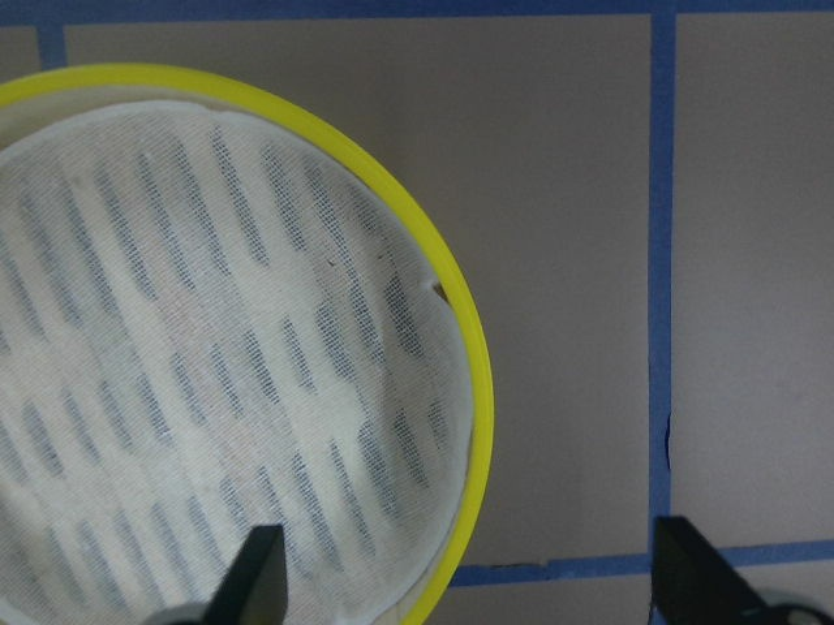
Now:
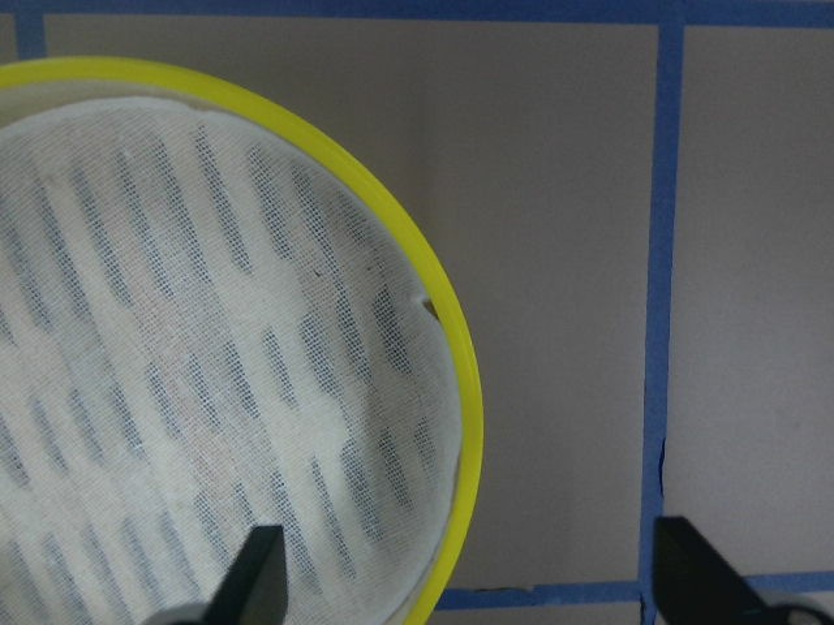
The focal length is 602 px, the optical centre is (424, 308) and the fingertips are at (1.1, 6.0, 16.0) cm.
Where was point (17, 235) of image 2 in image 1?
[46, 235]
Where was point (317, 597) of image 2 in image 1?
[339, 574]
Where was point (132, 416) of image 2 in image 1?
[159, 404]
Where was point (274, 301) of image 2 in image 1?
[290, 291]
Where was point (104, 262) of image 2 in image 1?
[129, 259]
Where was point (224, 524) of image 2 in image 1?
[249, 506]
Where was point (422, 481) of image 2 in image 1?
[437, 458]
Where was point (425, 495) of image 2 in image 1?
[440, 472]
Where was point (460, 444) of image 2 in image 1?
[472, 422]
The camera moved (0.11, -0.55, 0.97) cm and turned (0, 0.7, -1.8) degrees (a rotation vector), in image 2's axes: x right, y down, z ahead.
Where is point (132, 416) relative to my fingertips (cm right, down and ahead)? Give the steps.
In image 1: (159, 404)
Lens distortion: small
Without the rotation = (159, 404) rotated by (0, -0.7, 1.8) degrees = (147, 396)
Parallax in y = 396 − 416 = -20 px
Pixels from centre = 396 − 308 = 88 px
Depth = (focal length × move down − pixels from centre × move ahead) / parallax = (602 × (-0.55) − 88 × 0.97) / (-20) = (-331.1 − 85.36) / (-20) = -416.46 / (-20) = 20.8 cm
Right of the camera = (x − centre x) × depth / focal length = (132 − 424) × 20.8 / 602 = -10.1 cm
Down from the camera = (y − centre y) × depth / focal length = (416 − 308) × 20.8 / 602 = 3.7 cm
From the fingertips = (right, down, depth) − fingertips = (-10.1, 3.7, 20.8) − (1.1, 6.0, 16.0) = (-11.2, -2.3, 4.8) cm
If I closed now, would that point be between the fingertips? no
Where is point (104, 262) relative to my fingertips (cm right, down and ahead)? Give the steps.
In image 1: (129, 259)
Lens distortion: small
Without the rotation = (129, 259) rotated by (0, -0.7, 1.8) degrees = (122, 249)
Parallax in x = 122 − 104 = 18 px
Pixels from centre = 122 − 424 = -302 px
Depth = (focal length × move right − pixels from centre × move ahead) / parallax = (602 × 0.11 − (-302) × 0.97) / 18 = (66.22 − (-292.94)) / 18 = 359.16 / 18 = 20.0 cm
Right of the camera = (x − centre x) × depth / focal length = (104 − 424) × 20.0 / 602 = -10.6 cm
Down from the camera = (y − centre y) × depth / focal length = (262 − 308) × 20.0 / 602 = -1.5 cm
From the fingertips = (right, down, depth) − fingertips = (-10.6, -1.5, 20.0) − (1.1, 6.0, 16.0) = (-11.7, -7.5, 4.0) cm
If I closed now, would that point be between the fingertips? no
